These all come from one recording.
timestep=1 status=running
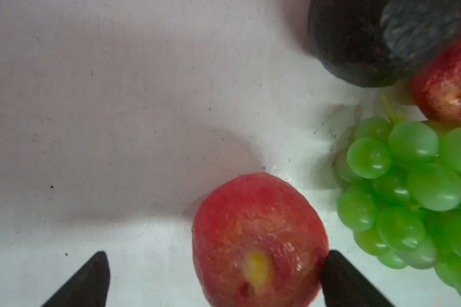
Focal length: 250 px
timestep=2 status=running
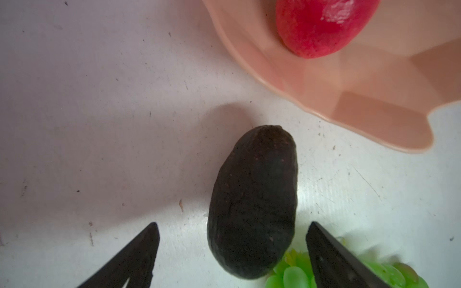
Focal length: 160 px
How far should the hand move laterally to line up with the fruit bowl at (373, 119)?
8.6 centimeters right.
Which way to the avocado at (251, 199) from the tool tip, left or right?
Right.
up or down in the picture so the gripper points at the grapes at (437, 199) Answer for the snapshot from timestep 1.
Up.
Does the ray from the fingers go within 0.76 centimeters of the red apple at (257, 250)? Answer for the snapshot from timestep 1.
Nope.
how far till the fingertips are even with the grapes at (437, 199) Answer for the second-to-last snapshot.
1.7 centimeters.
